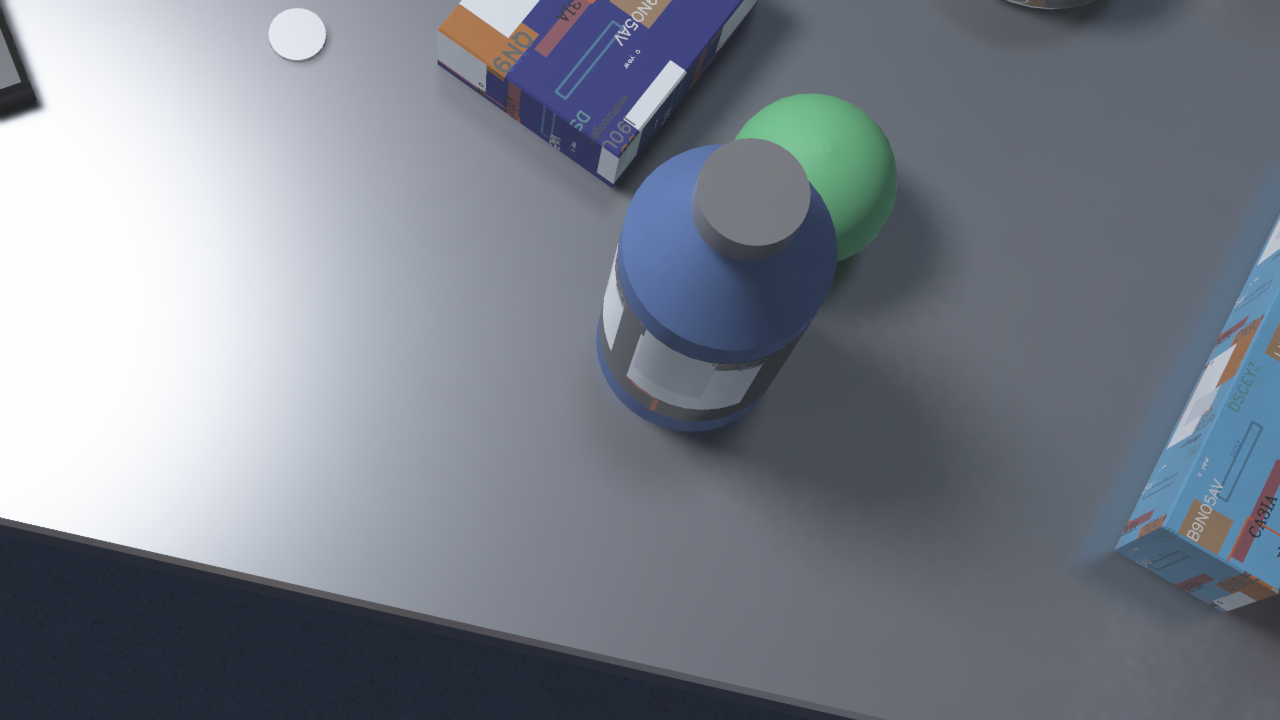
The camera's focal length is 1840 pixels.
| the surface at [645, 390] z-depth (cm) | 58.0 |
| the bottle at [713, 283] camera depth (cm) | 50.0 |
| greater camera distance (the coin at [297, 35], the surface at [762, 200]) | coin at [297, 35] |
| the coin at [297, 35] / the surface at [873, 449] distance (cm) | 24.2 |
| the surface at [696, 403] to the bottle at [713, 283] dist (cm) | 8.1 |
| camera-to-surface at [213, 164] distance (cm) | 61.9 |
